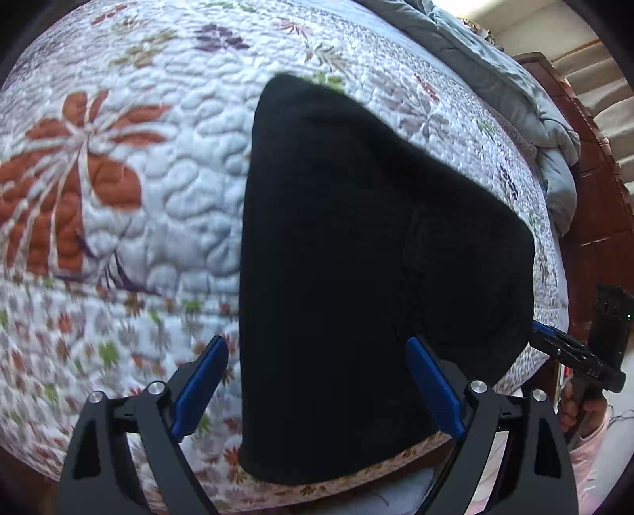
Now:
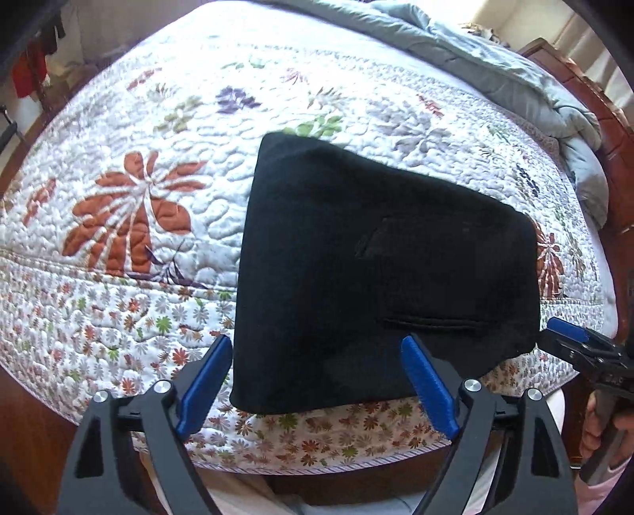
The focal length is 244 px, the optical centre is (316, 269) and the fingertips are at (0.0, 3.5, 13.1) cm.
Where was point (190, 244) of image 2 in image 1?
[139, 228]
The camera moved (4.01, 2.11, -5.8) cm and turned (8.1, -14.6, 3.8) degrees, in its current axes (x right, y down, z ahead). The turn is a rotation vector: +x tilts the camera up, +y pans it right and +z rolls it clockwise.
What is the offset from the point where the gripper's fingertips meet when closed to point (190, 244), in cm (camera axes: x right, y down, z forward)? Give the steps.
In image 1: (139, 228)
Lens distortion: too large to triangulate
Estimated depth ≈ 19.1 cm
Right of the camera ≈ -11.0 cm
Down from the camera ≈ -2.2 cm
From the fingertips = (right, down, depth) − fingertips = (-11.0, -2.2, 19.1) − (0.0, 3.5, 13.1) = (-11.0, -5.7, 6.0) cm
Between the fingers? no
